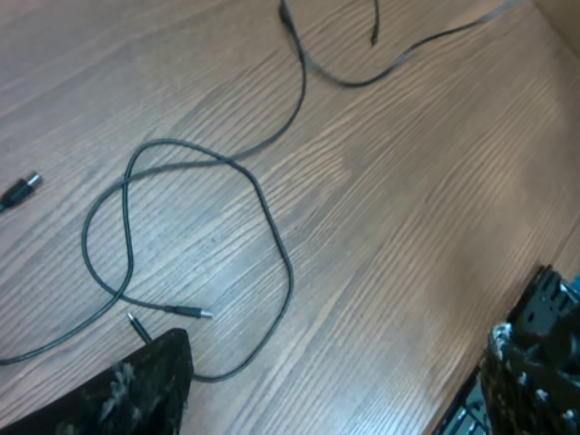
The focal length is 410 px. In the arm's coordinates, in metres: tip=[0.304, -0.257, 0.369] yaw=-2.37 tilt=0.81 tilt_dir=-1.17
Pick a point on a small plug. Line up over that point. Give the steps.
Small plug: at (19, 191)
Where the gripper would land: (213, 334)
Error right in the image ≈ -0.197 m
Error up in the image ≈ 0.133 m
Image right, in the arm's axes = (cos(yaw), sin(yaw)) = (cos(-2.37), sin(-2.37)) = (-0.717, -0.697)
Image up, in the arm's axes = (-sin(yaw), cos(yaw)) = (0.697, -0.717)
Move = error right × image right + error up × image up = -0.197 × (-0.717, -0.697) + 0.133 × (0.697, -0.717) = (0.234, 0.042) m
Target = tip + move = (0.304, -0.257) + (0.234, 0.042) = (0.538, -0.215) m
Length of the move = √(0.234² + 0.042²) = 0.238 m
Already lined up (within 0.02 m)? 0.238 ≥ 0.02, so no
